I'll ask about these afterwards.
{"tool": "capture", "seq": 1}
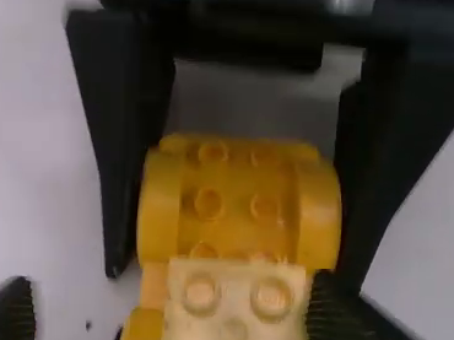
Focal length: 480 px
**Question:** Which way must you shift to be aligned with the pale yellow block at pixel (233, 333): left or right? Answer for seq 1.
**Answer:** right

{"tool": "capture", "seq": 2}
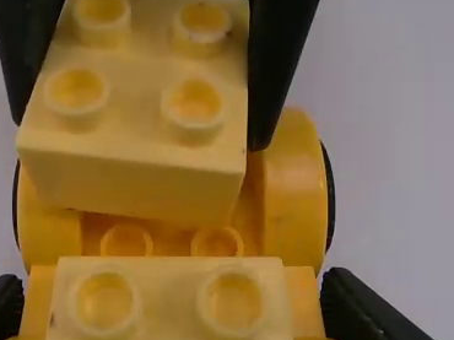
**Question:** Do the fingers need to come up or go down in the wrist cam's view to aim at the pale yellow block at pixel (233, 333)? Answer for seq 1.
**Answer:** down

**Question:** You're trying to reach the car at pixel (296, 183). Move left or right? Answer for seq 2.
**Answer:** right

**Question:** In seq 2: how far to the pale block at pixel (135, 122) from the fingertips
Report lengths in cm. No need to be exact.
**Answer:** 4

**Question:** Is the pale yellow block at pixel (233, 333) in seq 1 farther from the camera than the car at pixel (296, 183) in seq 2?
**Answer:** yes

